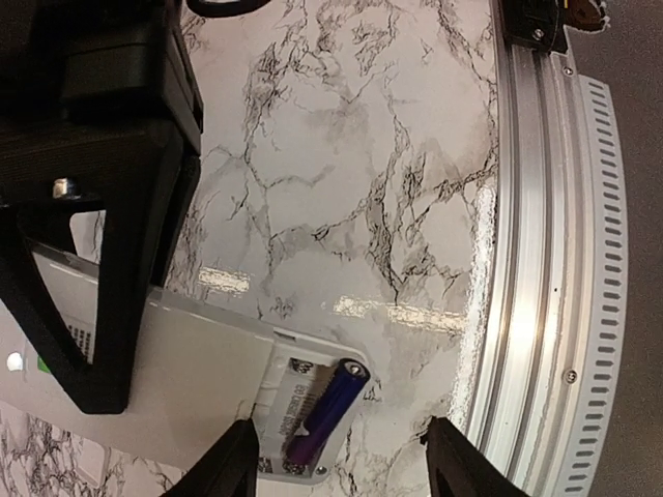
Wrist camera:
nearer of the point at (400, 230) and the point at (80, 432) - The point at (80, 432)
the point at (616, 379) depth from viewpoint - 207 mm
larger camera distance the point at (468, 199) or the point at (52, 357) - The point at (468, 199)
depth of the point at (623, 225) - 228 mm
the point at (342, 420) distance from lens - 103 mm
